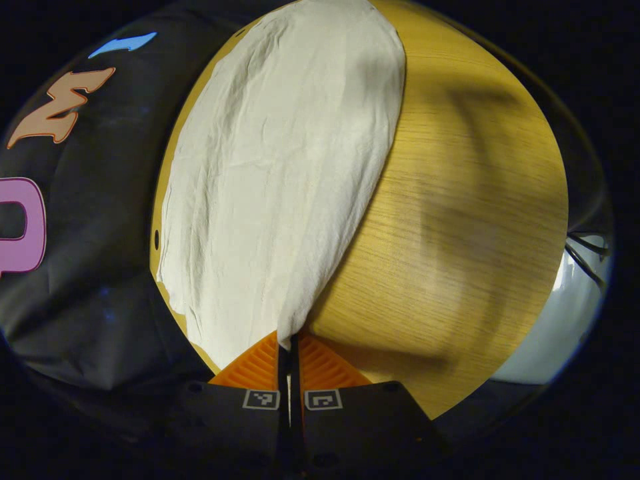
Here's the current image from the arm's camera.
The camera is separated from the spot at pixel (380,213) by 101 mm.
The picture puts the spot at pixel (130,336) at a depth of 378 mm.
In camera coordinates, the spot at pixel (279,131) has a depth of 143 mm.
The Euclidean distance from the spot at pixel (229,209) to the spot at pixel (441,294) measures 181 mm.
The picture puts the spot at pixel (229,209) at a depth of 183 mm.
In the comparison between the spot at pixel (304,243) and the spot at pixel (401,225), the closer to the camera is the spot at pixel (401,225).
